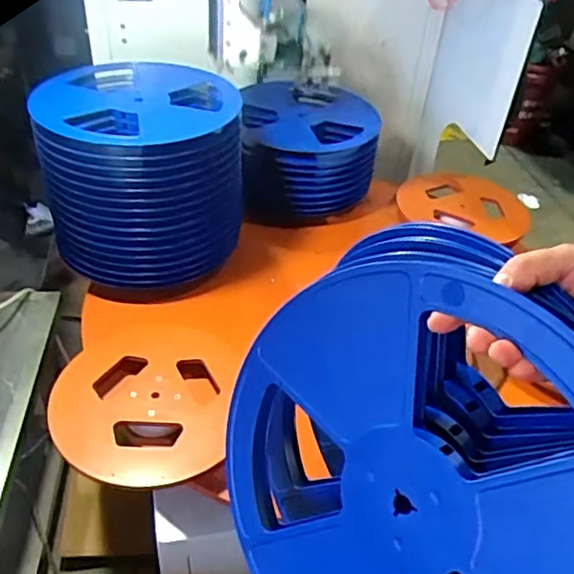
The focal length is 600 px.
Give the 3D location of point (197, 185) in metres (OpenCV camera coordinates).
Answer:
(-0.138, -0.156, 0.921)

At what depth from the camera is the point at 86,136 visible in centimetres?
84.9

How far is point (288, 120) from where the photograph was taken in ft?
3.988

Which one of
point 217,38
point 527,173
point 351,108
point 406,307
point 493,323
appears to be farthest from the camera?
point 527,173

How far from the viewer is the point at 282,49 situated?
114.0 cm

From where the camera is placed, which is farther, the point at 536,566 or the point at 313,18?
the point at 313,18

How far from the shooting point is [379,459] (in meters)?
0.415

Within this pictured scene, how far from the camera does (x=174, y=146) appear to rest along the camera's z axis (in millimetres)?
847

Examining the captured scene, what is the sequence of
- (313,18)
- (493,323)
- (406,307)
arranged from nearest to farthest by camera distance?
(493,323), (406,307), (313,18)

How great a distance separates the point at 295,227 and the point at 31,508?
73.1 centimetres

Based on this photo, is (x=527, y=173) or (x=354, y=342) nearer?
(x=354, y=342)

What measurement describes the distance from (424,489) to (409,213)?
0.976m

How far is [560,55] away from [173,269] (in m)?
2.242

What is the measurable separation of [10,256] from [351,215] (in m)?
1.237

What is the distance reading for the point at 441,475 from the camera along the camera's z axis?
386 millimetres

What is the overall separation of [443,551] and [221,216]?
2.309 ft

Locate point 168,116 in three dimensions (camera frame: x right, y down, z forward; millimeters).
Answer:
(-186, -268, 939)

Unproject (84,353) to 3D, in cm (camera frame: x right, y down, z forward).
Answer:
(-29.3, 9.6, 86.3)

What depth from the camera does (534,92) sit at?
2.381 m

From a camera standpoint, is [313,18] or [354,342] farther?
[313,18]

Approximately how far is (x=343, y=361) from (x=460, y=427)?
9.5 centimetres

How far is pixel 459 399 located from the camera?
44.8 centimetres

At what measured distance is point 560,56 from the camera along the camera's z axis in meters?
2.523
